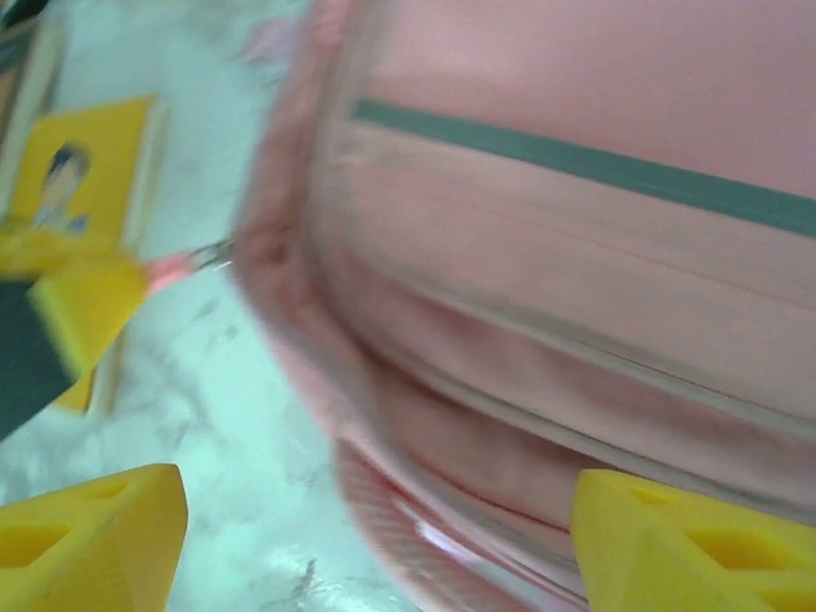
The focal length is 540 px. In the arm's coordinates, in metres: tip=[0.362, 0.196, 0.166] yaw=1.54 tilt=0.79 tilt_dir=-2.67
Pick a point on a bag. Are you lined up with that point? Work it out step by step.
Bag: at (483, 140)
Spot straight below the gripper: (541, 451)
Error right in the picture ≈ 0.003 m
Error up in the picture ≈ 0.101 m
Picture right, in the arm's axes = (cos(yaw), sin(yaw)) = (cos(1.54), sin(1.54)) = (0.031, 1.000)
Picture up, in the arm's axes = (-sin(yaw), cos(yaw)) = (-1.000, 0.031)
Move = error right × picture right + error up × picture up = 0.003 × (0.031, 1.000) + 0.101 × (-1.000, 0.031) = (-0.101, 0.006) m
Target = tip + move = (0.362, 0.196) + (-0.101, 0.006) = (0.261, 0.202) m
Length of the move = √((-0.101)² + 0.006²) = 0.101 m
Lined up (within 0.02 m)? 0.101 ≥ 0.02, so no
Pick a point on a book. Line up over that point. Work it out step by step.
Book: at (92, 158)
Spot straight below the gripper: (541, 451)
Error right in the picture ≈ -0.287 m
Error up in the picture ≈ 0.188 m
Picture right, in the arm's axes = (cos(yaw), sin(yaw)) = (cos(1.54), sin(1.54)) = (0.031, 1.000)
Picture up, in the arm's axes = (-sin(yaw), cos(yaw)) = (-1.000, 0.031)
Move = error right × picture right + error up × picture up = -0.287 × (0.031, 1.000) + 0.188 × (-1.000, 0.031) = (-0.197, -0.281) m
Target = tip + move = (0.362, 0.196) + (-0.197, -0.281) = (0.165, -0.085) m
Length of the move = √((-0.197)² + (-0.281)²) = 0.343 m
Lined up already (within 0.02 m)? 0.343 ≥ 0.02, so no
